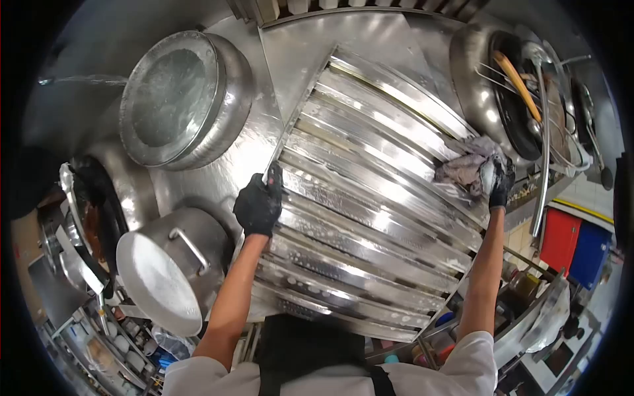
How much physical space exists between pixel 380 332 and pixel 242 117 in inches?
28.09

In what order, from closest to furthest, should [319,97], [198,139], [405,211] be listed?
[198,139] < [319,97] < [405,211]

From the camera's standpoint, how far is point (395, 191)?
0.427 m

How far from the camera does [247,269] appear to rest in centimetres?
35.5

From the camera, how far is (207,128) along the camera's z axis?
1.119 ft

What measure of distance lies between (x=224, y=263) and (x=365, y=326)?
1.422 feet

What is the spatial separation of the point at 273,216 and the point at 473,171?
0.467 metres

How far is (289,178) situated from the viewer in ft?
1.343

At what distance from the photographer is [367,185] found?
0.418 m

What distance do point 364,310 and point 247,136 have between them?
55.1 centimetres

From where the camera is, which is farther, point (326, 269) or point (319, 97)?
point (326, 269)

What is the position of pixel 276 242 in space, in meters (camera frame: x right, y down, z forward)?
(-0.098, 0.085, 0.439)

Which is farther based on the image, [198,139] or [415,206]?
[415,206]

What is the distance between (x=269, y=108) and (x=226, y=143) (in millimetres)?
134

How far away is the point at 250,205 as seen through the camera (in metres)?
0.375

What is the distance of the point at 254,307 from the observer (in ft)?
1.688

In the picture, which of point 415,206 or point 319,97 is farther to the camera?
point 415,206

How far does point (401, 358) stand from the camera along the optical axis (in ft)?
2.995

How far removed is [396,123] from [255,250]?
38.4cm

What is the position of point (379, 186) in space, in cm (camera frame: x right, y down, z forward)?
(12.5, -3.9, 42.3)

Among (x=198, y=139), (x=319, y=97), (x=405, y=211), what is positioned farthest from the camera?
(x=405, y=211)

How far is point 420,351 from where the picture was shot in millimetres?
865

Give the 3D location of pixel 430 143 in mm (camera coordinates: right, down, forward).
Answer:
(245, -135, 392)
